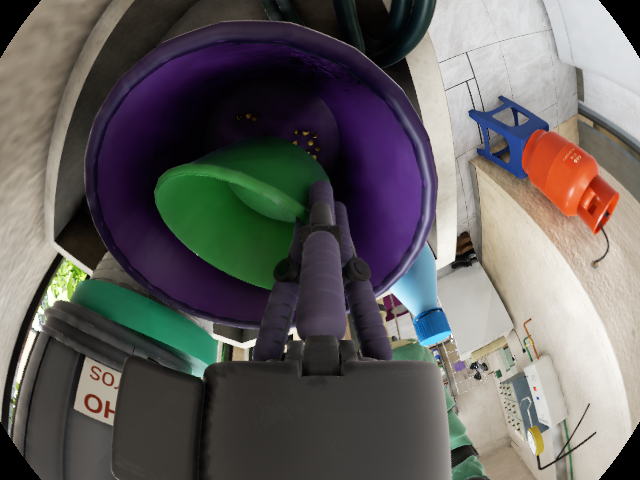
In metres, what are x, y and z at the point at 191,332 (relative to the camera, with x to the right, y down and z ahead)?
(-0.153, 0.110, 0.218)

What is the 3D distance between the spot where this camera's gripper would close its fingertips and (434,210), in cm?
7.9

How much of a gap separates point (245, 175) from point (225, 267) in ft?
0.514

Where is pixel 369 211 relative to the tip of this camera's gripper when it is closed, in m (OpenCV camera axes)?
(0.053, -0.015, 0.103)

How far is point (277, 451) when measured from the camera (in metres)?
0.027

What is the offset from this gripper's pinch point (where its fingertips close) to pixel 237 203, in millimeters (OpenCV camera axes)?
(-92, -24, 99)

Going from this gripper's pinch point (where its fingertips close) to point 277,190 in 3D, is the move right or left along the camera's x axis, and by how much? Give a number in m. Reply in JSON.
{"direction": "left", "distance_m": 0.021}

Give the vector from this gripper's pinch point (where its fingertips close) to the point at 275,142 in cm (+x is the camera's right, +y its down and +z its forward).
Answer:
(-3.3, -5.4, 1.4)

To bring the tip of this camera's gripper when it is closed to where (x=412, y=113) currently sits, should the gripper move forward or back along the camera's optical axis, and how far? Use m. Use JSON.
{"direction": "back", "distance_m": 0.039}

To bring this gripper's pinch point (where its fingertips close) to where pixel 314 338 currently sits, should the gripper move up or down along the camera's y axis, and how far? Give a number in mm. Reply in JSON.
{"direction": "down", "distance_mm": 40}

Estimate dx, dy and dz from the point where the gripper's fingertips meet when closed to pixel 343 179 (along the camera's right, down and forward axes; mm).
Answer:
(32, -67, 165)

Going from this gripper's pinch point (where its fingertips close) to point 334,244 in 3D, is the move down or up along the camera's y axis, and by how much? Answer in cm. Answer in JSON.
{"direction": "down", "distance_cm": 1.8}

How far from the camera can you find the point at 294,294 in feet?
0.338

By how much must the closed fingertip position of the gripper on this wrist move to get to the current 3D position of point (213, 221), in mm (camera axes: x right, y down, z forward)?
(-112, -3, 82)

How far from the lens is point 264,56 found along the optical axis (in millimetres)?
101

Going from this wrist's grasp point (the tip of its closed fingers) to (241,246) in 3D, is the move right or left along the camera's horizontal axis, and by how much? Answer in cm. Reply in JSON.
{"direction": "left", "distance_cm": 8.8}

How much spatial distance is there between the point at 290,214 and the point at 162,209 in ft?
0.424

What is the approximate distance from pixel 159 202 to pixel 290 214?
0.133 meters

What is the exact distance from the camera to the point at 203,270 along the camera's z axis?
244 mm

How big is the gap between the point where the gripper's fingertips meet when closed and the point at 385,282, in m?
0.105
